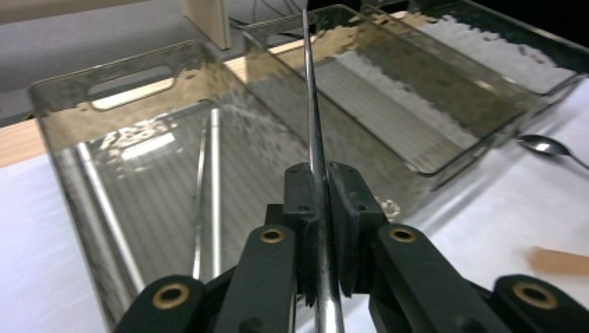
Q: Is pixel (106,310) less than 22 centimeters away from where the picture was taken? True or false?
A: True.
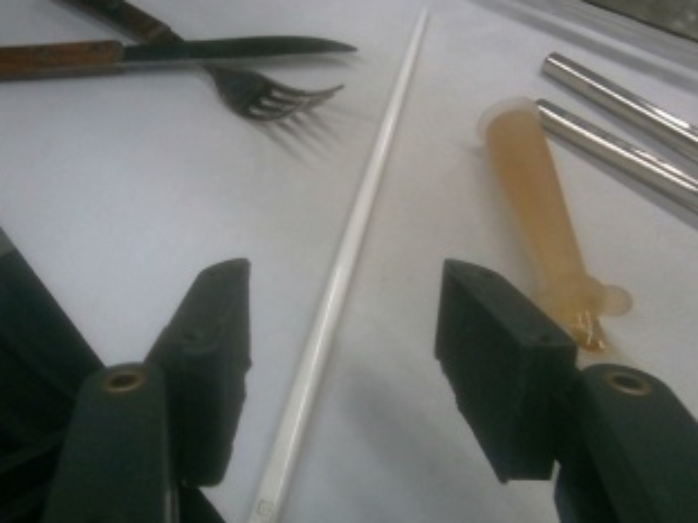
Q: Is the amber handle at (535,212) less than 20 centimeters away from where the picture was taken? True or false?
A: True.
